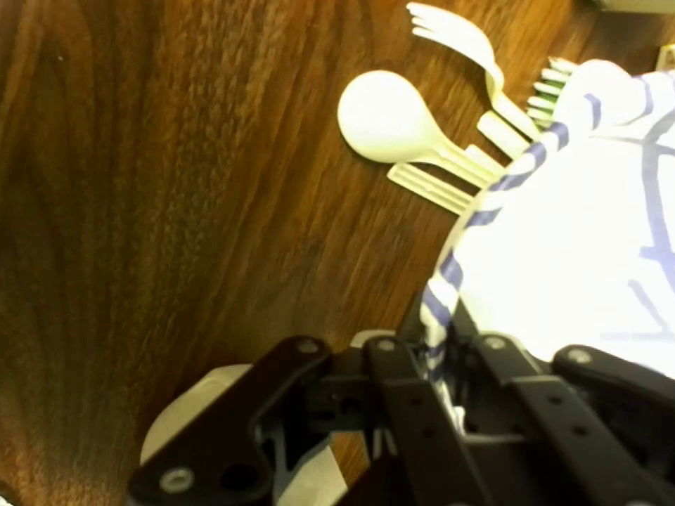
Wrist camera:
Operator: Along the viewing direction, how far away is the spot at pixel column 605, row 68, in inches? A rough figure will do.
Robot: Approximately 10 in
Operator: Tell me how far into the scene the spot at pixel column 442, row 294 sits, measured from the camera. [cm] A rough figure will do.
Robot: Approximately 15 cm
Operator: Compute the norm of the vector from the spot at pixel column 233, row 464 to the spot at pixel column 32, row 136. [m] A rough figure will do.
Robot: Approximately 0.15 m
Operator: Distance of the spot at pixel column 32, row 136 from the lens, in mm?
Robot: Approximately 176 mm
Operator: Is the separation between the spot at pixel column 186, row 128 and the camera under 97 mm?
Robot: Nope
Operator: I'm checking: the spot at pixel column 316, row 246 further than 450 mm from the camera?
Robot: Nope
